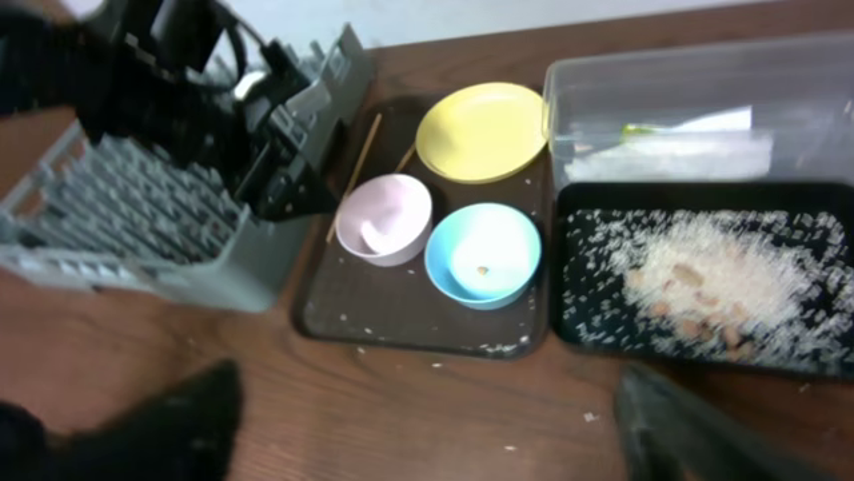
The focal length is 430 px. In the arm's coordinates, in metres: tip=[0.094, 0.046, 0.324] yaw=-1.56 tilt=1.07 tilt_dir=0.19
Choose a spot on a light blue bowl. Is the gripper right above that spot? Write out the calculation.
Light blue bowl: pixel (485, 246)
Spot straight below the gripper: below the image
Offset right in the image ≈ -0.030 m
Offset up in the image ≈ 0.250 m
Image right, in the arm's axes = (cos(yaw), sin(yaw)) = (cos(-1.56), sin(-1.56)) = (0.011, -1.000)
Image up, in the arm's axes = (-sin(yaw), cos(yaw)) = (1.000, 0.011)
Move = offset right * image right + offset up * image up = -0.030 * (0.011, -1.000) + 0.250 * (1.000, 0.011) = (0.250, 0.033) m
New position = tip + move = (0.094, 0.046) + (0.250, 0.033) = (0.344, 0.079) m
Distance to move = sqrt(0.250^2 + 0.033^2) = 0.252 m
Lined up (within 0.02 m)? 0.252 >= 0.02, so no
